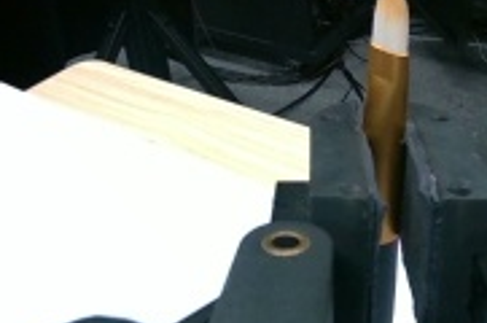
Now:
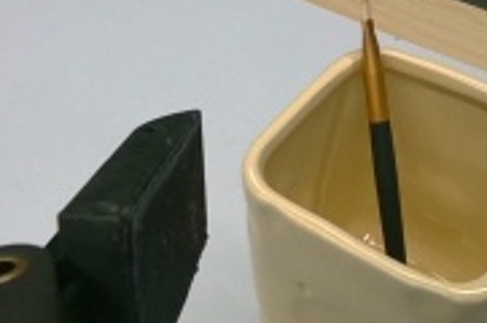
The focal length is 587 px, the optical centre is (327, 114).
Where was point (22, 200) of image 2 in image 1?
out of view
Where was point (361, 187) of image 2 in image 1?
out of view
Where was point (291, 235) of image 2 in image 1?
out of view
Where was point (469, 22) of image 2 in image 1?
hidden
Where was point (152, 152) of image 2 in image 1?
on the gripper
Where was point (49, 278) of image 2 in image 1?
on the gripper
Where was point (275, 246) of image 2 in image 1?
out of view
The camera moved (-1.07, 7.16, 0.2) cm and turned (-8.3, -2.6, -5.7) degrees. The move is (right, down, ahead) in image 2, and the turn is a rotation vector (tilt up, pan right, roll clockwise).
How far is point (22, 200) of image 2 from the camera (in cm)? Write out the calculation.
Match in image 1: out of view, so can't triangulate
Depth ≈ 29.5 cm
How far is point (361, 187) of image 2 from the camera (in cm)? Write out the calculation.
Match in image 1: out of view, so can't triangulate
Depth ≈ 24.4 cm
